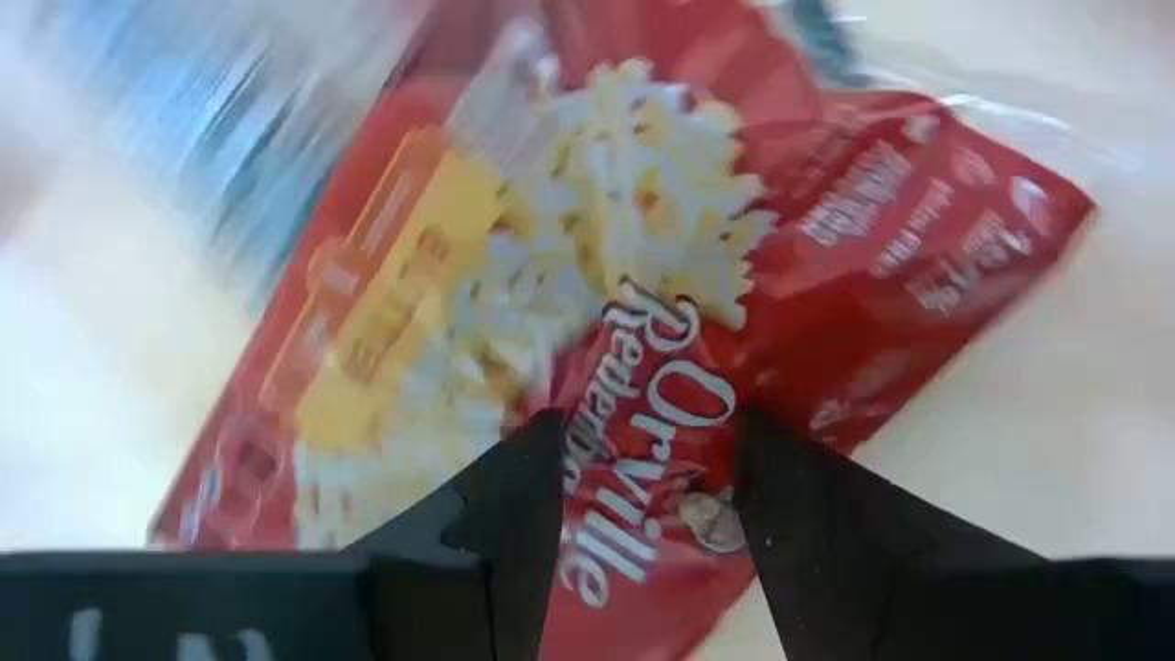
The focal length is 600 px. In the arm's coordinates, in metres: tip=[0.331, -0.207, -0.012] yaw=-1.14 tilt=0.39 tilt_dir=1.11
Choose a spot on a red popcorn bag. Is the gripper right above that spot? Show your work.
Red popcorn bag: pixel (698, 349)
Spot straight below the gripper: (647, 434)
Offset right in the picture ~ 0.010 m
Offset up in the picture ~ 0.017 m
Picture right, in the arm's axes = (cos(yaw), sin(yaw)) = (cos(-1.14), sin(-1.14)) = (0.418, -0.909)
Picture up, in the arm's axes = (-sin(yaw), cos(yaw)) = (0.909, 0.418)
Move = offset right * picture right + offset up * picture up = 0.010 * (0.418, -0.909) + 0.017 * (0.909, 0.418) = (0.020, -0.002) m
New position = tip + move = (0.331, -0.207) + (0.020, -0.002) = (0.351, -0.209) m
Distance to move = sqrt(0.020**2 + (-0.002)**2) = 0.02010 m
Lined up (within 0.02 m)? 0.02010 >= 0.02, so no
